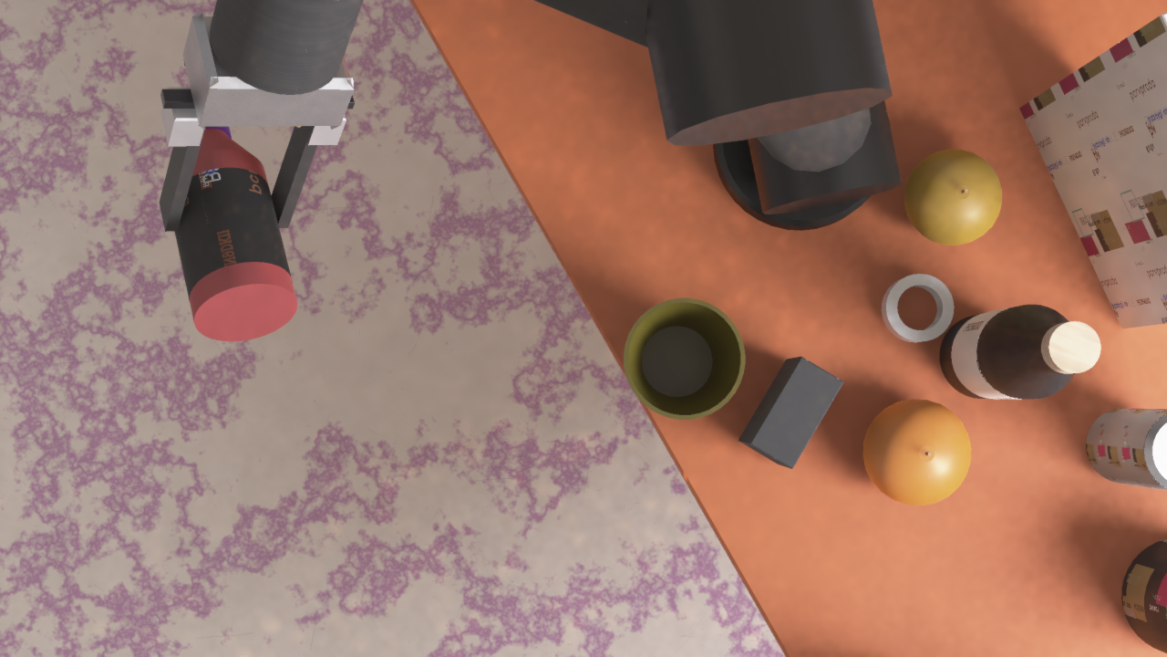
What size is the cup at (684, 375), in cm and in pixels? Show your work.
Actual size ~ 8.0 cm
Opposite edges: (684, 298), (684, 419)
Size in the image = 419 - 298 = 121 px
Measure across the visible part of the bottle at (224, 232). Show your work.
Actual size ~ 5.7 cm
Opposite edges: (178, 244), (276, 221)
Size in the image = sqrt((276 - 178)**2 + (244 - 221)**2) = 101 px
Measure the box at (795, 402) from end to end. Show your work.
Actual size ~ 6.9 cm
Opposite edges: (764, 455), (817, 366)
Size in the image = sqrt((817 - 764)**2 + (455 - 366)**2) = 104 px
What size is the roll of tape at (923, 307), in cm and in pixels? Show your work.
Actual size ~ 5.0 cm
Opposite edges: (882, 307), (953, 307)
Size in the image = 953 - 882 = 71 px
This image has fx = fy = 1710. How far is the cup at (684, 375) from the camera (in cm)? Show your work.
Distance = focal length * actual size / size in the image = 1710 * 8.0 / 121 = 113.1 cm
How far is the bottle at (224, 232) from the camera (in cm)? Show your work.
Distance = focal length * actual size / size in the image = 1710 * 5.7 / 101 = 96.5 cm
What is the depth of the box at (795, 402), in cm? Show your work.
Distance = focal length * actual size / size in the image = 1710 * 6.9 / 104 = 113.5 cm
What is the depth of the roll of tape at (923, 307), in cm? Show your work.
Distance = focal length * actual size / size in the image = 1710 * 5.0 / 71 = 120.4 cm
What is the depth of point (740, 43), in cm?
65.4
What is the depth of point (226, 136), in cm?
103.0
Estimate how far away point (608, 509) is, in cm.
211.8
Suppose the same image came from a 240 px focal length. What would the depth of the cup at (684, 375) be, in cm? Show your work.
Distance = focal length * actual size / size in the image = 240 * 8.0 / 121 = 15.9 cm
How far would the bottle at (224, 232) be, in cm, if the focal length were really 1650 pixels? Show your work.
Distance = focal length * actual size / size in the image = 1650 * 5.7 / 101 = 93.1 cm
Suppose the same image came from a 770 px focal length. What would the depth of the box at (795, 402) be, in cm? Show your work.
Distance = focal length * actual size / size in the image = 770 * 6.9 / 104 = 51.1 cm
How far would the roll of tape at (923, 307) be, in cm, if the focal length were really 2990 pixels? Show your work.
Distance = focal length * actual size / size in the image = 2990 * 5.0 / 71 = 210.6 cm
